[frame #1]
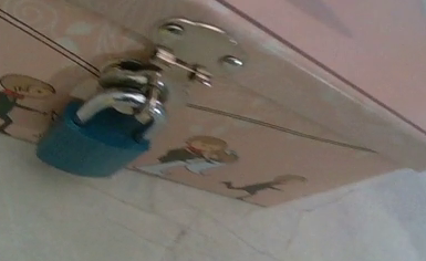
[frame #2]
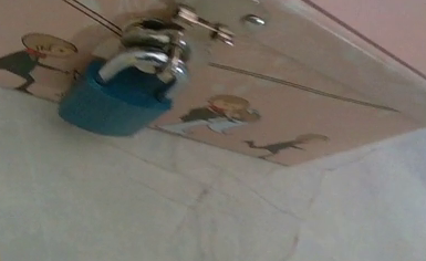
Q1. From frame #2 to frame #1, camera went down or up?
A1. up

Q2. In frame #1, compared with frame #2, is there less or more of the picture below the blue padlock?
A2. less

